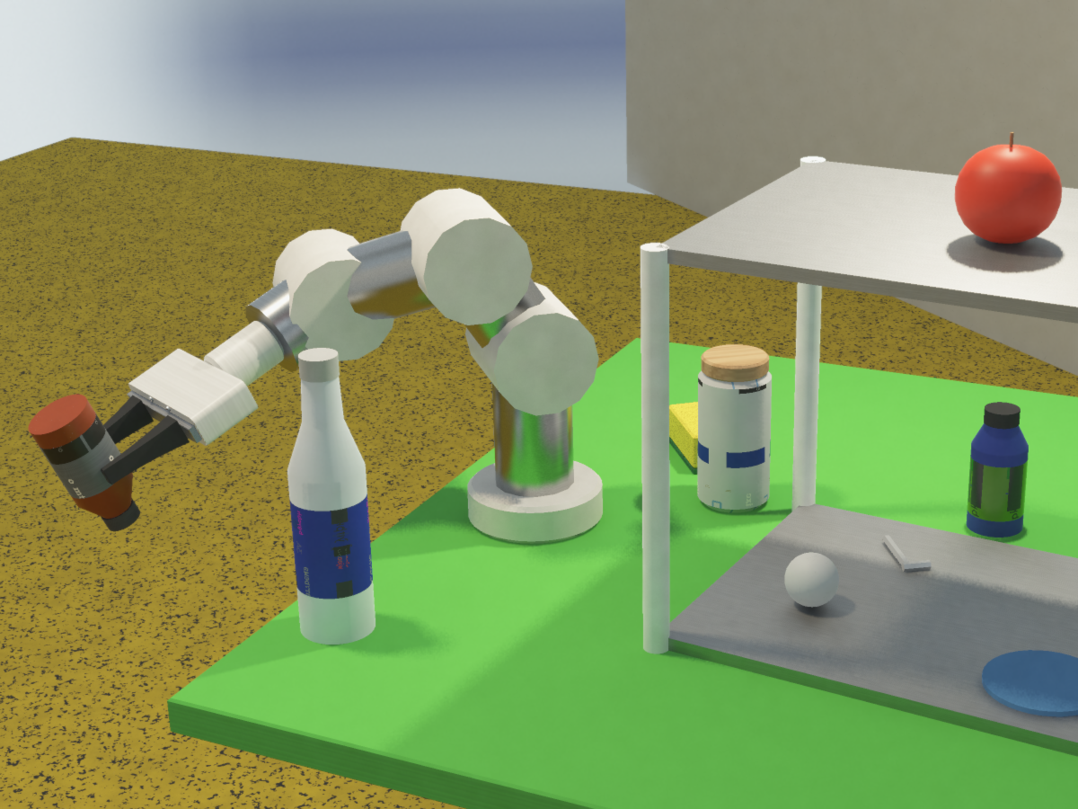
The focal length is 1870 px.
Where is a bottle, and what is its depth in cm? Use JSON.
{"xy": [84, 459], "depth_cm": 151.6}
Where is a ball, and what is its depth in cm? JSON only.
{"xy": [811, 579], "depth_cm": 145.8}
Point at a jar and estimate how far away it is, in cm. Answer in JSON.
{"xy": [734, 428], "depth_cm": 164.1}
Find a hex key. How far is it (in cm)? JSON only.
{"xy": [903, 558], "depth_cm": 154.3}
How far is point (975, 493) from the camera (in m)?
1.615
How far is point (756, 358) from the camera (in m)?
1.642
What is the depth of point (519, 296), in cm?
154.9
